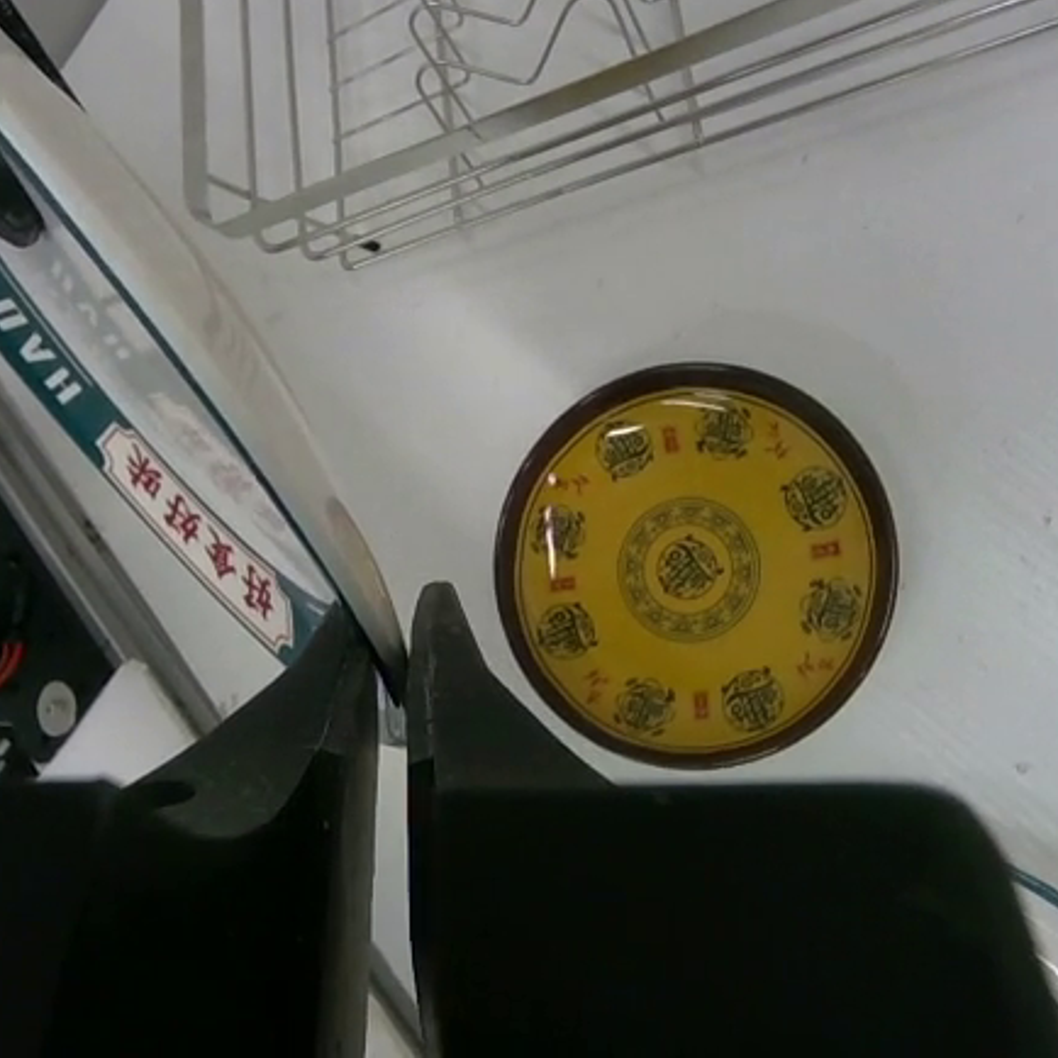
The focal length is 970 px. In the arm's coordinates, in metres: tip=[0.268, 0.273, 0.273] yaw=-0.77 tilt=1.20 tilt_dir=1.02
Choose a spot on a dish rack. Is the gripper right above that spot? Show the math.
Dish rack: at (418, 64)
Going straight down, the gripper lands at: (741, 683)
Gap right in the picture: about -0.124 m
Gap up in the picture: about 0.300 m
Picture right, in the arm's axes = (cos(yaw), sin(yaw)) = (cos(-0.77), sin(-0.77)) = (0.718, -0.696)
Picture up, in the arm's axes = (-sin(yaw), cos(yaw)) = (0.696, 0.718)
Move = gap right * picture right + gap up * picture up = -0.124 * (0.718, -0.696) + 0.300 * (0.696, 0.718) = (0.120, 0.302) m
Goal = tip + move = (0.268, 0.273) + (0.120, 0.302) = (0.388, 0.575) m
Distance to move = sqrt(0.120^2 + 0.302^2) = 0.325 m
Lined up (within 0.02 m)? 0.325 >= 0.02, so no
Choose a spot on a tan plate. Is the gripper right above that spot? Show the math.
Tan plate: at (700, 544)
Going straight down, the gripper lands at: (741, 683)
Gap right in the picture: about -0.011 m
Gap up in the picture: about 0.051 m
Picture right, in the arm's axes = (cos(yaw), sin(yaw)) = (cos(-0.77), sin(-0.77)) = (0.718, -0.696)
Picture up, in the arm's axes = (-sin(yaw), cos(yaw)) = (0.696, 0.718)
Move = gap right * picture right + gap up * picture up = -0.011 * (0.718, -0.696) + 0.051 * (0.696, 0.718) = (0.028, 0.044) m
Goal = tip + move = (0.268, 0.273) + (0.028, 0.044) = (0.296, 0.317) m
Distance to move = sqrt(0.028^2 + 0.044^2) = 0.052 m
Lined up (within 0.02 m)? 0.052 >= 0.02, so no
